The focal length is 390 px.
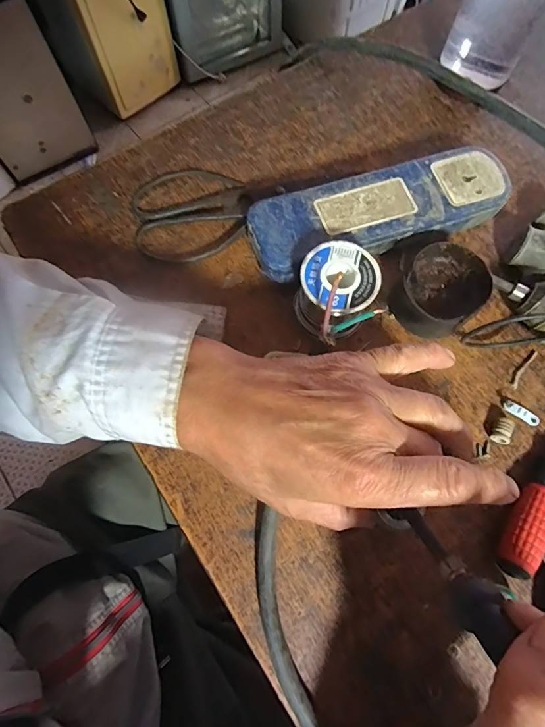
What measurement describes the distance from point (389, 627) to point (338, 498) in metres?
0.125

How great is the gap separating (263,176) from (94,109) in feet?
4.802

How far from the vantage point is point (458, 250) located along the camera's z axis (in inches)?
11.01

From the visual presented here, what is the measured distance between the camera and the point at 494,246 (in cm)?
32.3

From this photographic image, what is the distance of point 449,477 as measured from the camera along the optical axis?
0.586 ft

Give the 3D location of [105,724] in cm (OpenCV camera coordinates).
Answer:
(-15.2, 32.9, 35.7)

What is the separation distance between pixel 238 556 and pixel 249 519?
2.3 centimetres

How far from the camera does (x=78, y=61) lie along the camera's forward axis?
119.7 centimetres

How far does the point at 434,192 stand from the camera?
29.8cm

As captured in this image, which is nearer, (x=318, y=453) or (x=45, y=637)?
(x=318, y=453)

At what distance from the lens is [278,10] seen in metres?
1.329

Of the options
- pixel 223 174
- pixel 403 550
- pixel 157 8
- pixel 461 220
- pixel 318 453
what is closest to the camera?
pixel 318 453

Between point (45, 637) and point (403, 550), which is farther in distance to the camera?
point (45, 637)

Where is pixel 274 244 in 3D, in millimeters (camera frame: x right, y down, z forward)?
(1, -86, 282)

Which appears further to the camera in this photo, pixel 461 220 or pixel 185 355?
pixel 461 220

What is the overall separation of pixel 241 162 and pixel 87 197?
132 millimetres

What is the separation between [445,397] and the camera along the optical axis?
286 millimetres

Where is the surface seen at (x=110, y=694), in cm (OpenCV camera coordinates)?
(-15.0, 30.7, 36.3)

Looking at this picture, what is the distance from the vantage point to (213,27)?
4.257 ft

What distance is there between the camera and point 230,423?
193mm

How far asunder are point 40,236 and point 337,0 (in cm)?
154.5

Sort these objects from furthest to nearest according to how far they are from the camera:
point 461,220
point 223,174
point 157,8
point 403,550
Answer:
point 157,8 → point 223,174 → point 461,220 → point 403,550

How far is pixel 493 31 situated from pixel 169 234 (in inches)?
11.74
